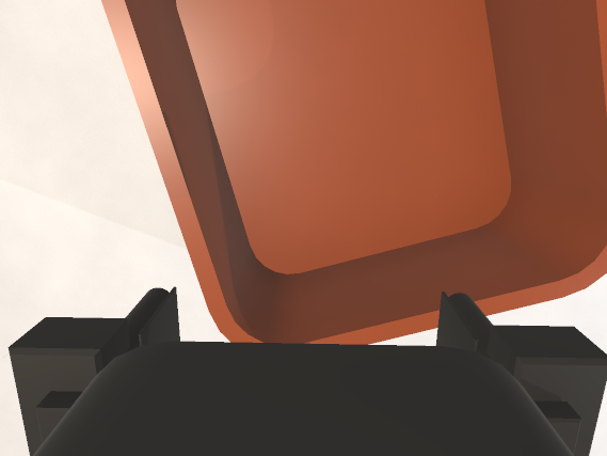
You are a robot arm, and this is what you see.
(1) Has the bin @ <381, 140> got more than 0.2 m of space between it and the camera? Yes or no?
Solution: yes
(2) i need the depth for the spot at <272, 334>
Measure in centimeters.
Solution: Close to 19 cm.
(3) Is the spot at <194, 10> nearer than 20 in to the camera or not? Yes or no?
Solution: yes
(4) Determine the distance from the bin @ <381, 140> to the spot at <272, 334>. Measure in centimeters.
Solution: 13 cm or so.
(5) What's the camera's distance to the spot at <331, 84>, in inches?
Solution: The depth is 9 in.
